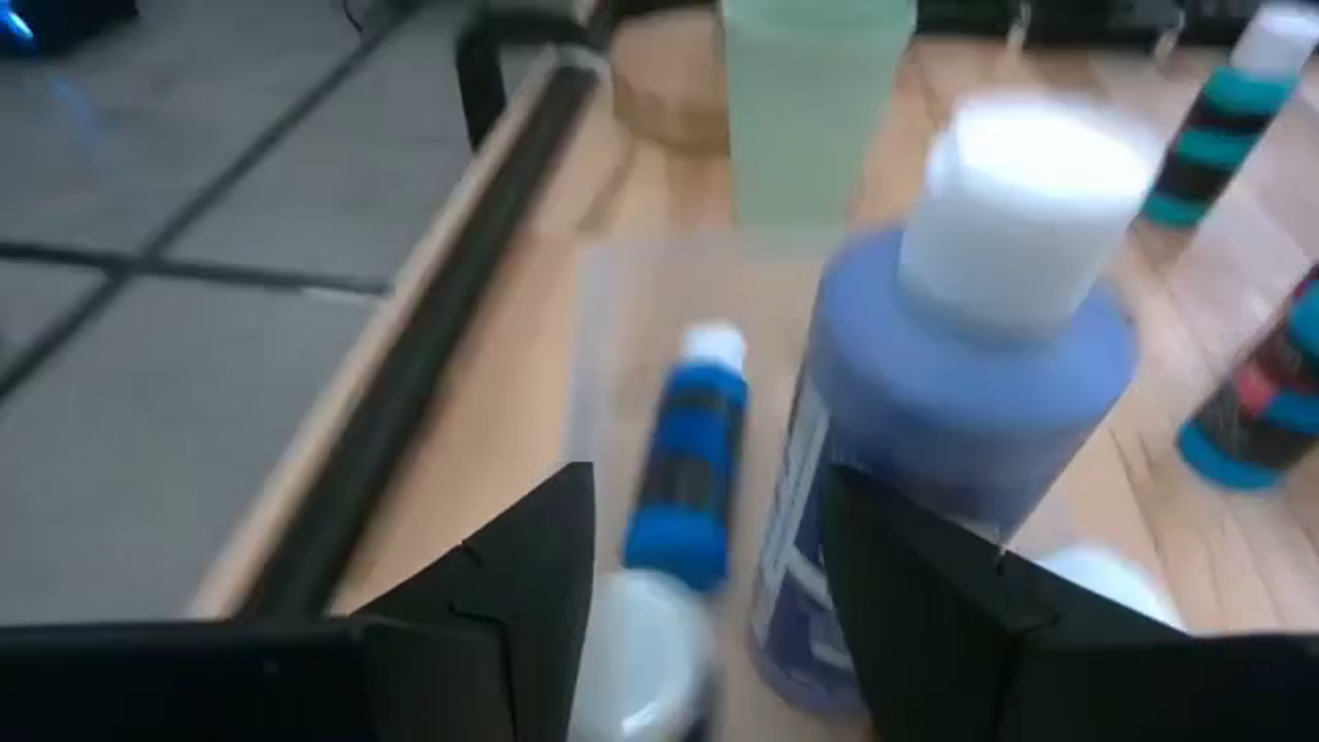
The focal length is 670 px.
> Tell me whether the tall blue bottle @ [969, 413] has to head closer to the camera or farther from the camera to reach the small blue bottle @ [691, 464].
Farther
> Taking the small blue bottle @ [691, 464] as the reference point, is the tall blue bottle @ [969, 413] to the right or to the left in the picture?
Right
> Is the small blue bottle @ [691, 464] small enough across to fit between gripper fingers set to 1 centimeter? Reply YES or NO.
NO
